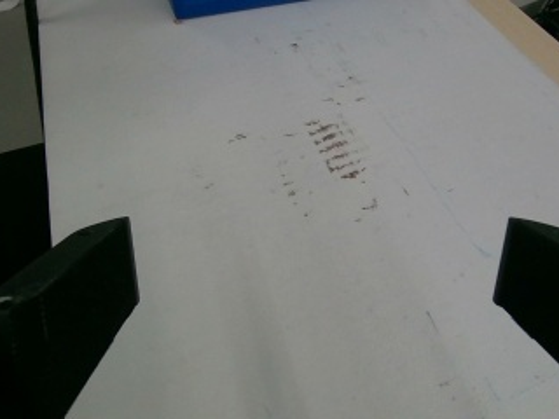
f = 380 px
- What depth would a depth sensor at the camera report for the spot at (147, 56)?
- 15.6 in, roughly.
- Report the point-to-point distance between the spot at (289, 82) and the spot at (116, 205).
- Around 8.0 in.
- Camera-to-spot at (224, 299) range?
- The spot at (224, 299) sits about 10.4 in away.
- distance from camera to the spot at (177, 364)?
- Looks like 9.5 in.
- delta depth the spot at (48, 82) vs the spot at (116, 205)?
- About 2.7 in further away.
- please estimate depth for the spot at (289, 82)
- 15.0 in or so.
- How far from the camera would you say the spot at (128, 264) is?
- That's 3.6 in.
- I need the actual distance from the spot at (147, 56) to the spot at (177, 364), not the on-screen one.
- Roughly 12.2 in in a straight line.
